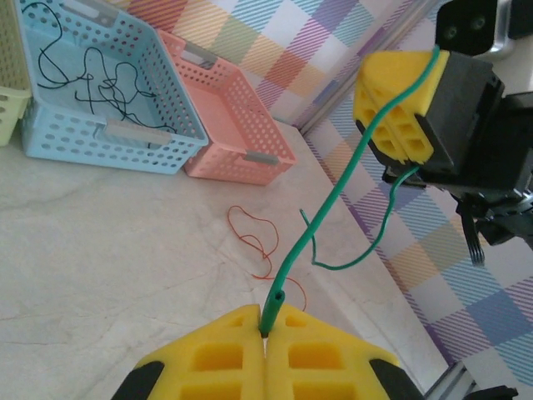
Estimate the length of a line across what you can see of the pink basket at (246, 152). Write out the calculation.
Actual size ≈ 32.5 cm
Edge pixels: (158, 30), (253, 184)
Size in the image = sqrt((253 - 158)^2 + (184 - 30)^2) = 181 px
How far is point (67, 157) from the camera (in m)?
0.374
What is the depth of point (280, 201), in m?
0.649
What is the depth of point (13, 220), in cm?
30.7
